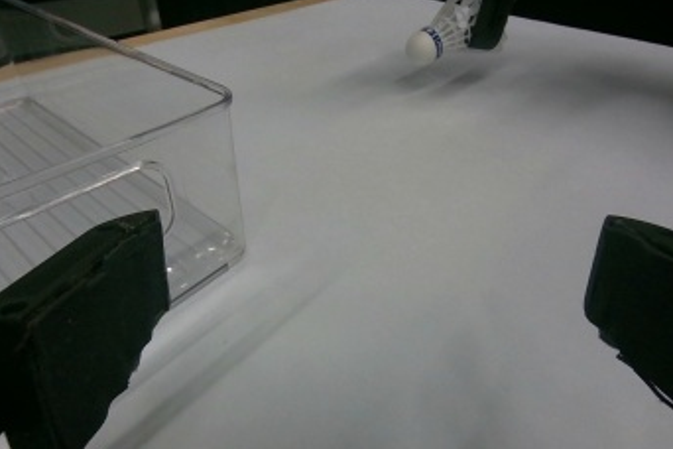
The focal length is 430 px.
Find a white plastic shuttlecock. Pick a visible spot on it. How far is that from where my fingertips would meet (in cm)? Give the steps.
Where the fingertips would meet: at (373, 241), depth ≈ 11.4 cm
White plastic shuttlecock: at (441, 38), depth ≈ 33.2 cm
Forward = object depth - fingertip depth = 33.2 - 11.4 = 21.8 cm
Right of the fingertips ≈ 7.2 cm
Down from the fingertips ≈ -14.4 cm
Total distance = √(forward² + right² + down²) = √(21.8² + 7.2² + (-14.4)²) = 27.1 cm
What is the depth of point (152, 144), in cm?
13.2
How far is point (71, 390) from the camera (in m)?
0.06
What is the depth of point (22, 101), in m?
0.31
